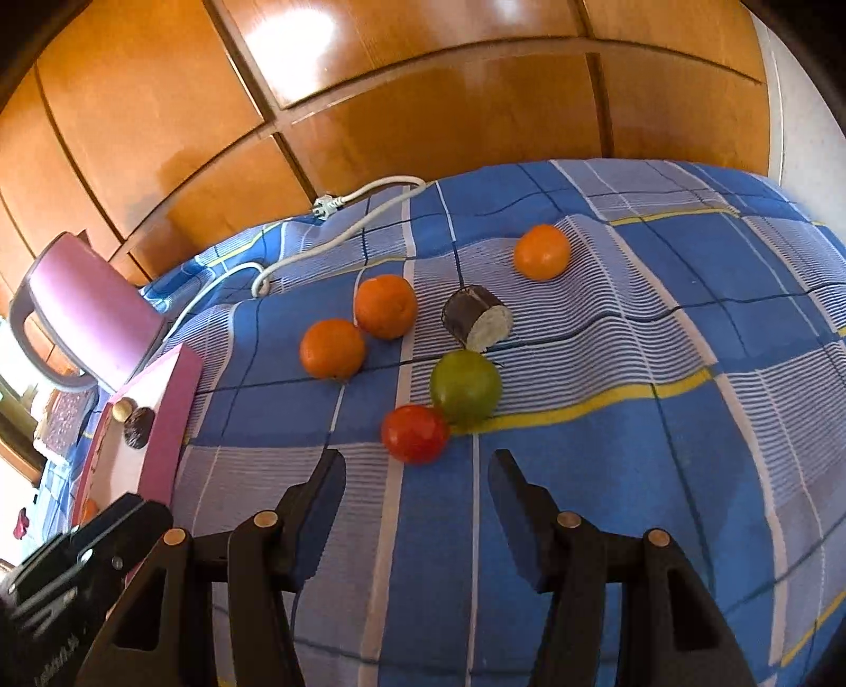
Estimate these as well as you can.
**Question:** If the camera swivels sideways, in which direction, left or right, is the dark brown wrinkled round fruit at (139, 423) lost before it is ever centred?
**Answer:** Right.

**Question:** If the two objects were slid sideways until they lined up along the camera's line of sight, which would be blocked from view, the red tomato at (415, 433) or the dark brown wrinkled round fruit at (139, 423)?
**Answer:** The dark brown wrinkled round fruit.

**Question:** Which way would a fan aimed from the dark brown wrinkled round fruit at (139, 423) at the green fruit at (465, 384) push the air, left or right as seen by the camera?
**Answer:** Right.

